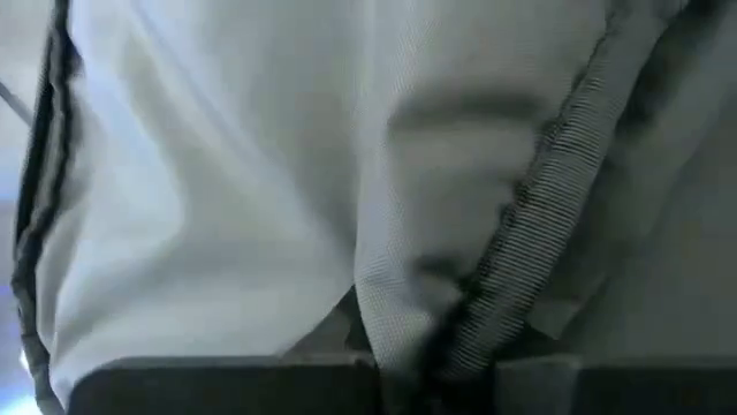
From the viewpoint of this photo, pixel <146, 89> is 13.6 cm away.
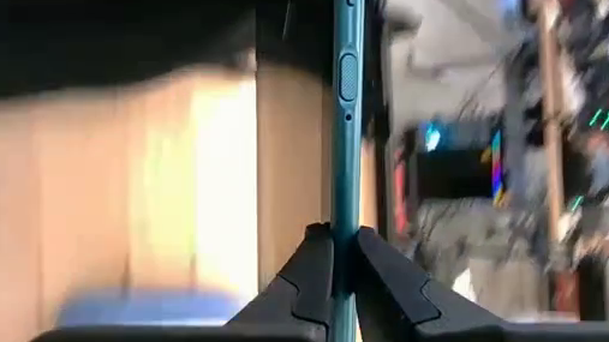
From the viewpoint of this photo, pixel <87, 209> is 22.7 cm away.
